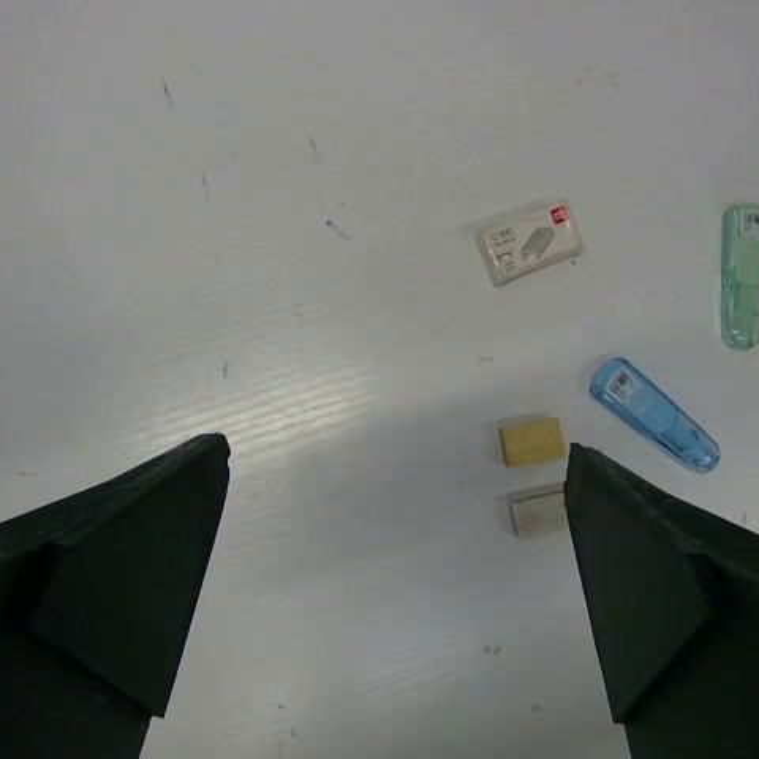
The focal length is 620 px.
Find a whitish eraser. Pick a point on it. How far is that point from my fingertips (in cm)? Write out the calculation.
Where the fingertips would meet: at (392, 455), depth: about 14.9 cm
Whitish eraser: at (521, 244), depth: about 34.0 cm
Ahead = object depth - fingertip depth = 34.0 - 14.9 = 19.1 cm
Right of the fingertips: about 6.3 cm
Down from the fingertips: about -9.4 cm
Distance = sqrt(ahead^2 + right^2 + down^2) = sqrt(19.1^2 + 6.3^2 + (-9.4)^2) = 22.2 cm
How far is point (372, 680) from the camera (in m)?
0.331
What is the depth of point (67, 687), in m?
0.084
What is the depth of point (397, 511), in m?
0.338
